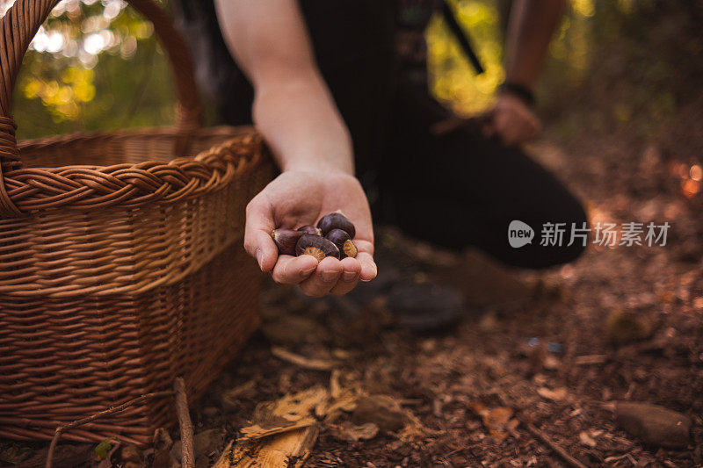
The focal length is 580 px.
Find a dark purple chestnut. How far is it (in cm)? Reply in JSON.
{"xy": [315, 247], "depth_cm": 44.7}
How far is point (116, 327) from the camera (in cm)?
45.4
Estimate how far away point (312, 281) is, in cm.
42.1
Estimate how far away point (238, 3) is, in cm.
55.3
